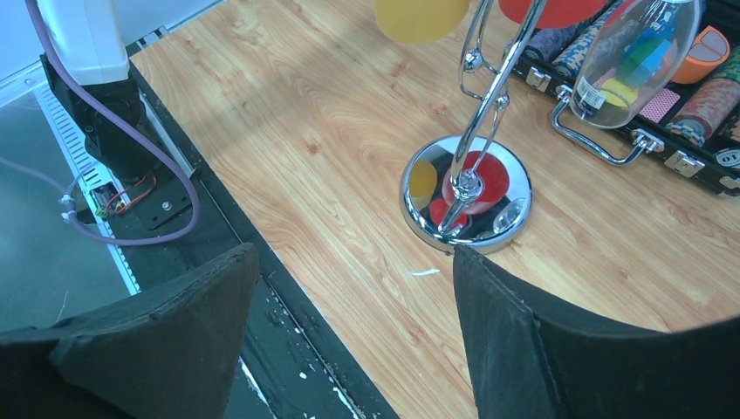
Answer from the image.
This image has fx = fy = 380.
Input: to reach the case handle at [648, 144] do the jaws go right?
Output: yep
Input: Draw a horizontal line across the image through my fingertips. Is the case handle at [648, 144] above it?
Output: yep
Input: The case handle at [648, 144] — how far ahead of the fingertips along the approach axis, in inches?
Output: 9.0 inches
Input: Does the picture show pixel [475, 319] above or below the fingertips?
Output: below
